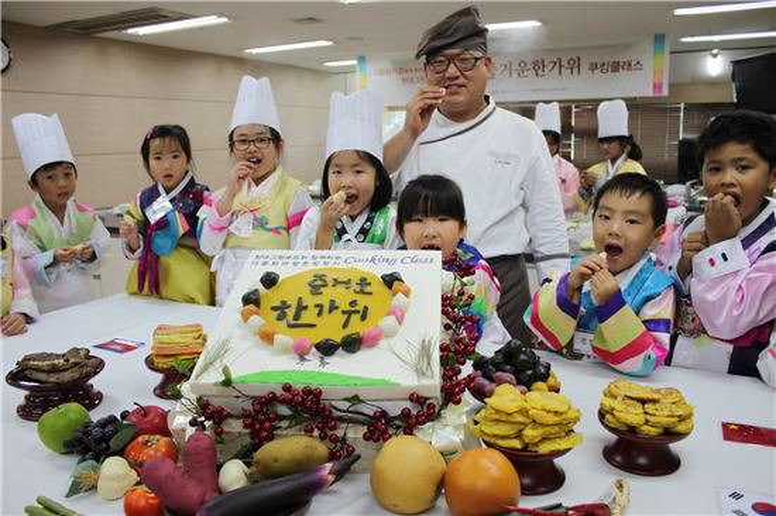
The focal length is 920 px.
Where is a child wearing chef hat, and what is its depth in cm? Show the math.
Pixel: (253, 192)
Opposite edges: (222, 305), (267, 79)
Apparent size = √((267 − 222)² + (305 − 79)²) = 230 px
True size ≈ 70.3 cm
Distance = focal length × true size / apparent size = 920 × 70.3 / 230 = 281.2 cm
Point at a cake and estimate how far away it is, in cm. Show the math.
Pixel: (328, 327)
Opposite edges: (206, 347), (438, 310)
Apparent size = √((438 − 206)² + (347 − 310)²) = 235 px
True size ≈ 43.8 cm
Distance = focal length × true size / apparent size = 920 × 43.8 / 235 = 171.5 cm
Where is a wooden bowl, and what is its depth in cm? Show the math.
Pixel: (54, 392)
Opposite edges: (6, 382), (99, 391)
Apparent size = √((99 − 6)² + (391 − 382)²) = 93 px
True size ≈ 19.2 cm
Distance = focal length × true size / apparent size = 920 × 19.2 / 93 = 189.9 cm
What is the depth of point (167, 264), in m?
2.853
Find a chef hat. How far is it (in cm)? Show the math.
Pixel: (455, 34)
Opposite edges: (418, 45), (484, 26)
Apparent size = √((484 − 418)² + (45 − 26)²) = 69 px
True size ≈ 18.7 cm
Distance = focal length × true size / apparent size = 920 × 18.7 / 69 = 249.3 cm
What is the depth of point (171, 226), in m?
2.831
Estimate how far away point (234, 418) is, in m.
1.689
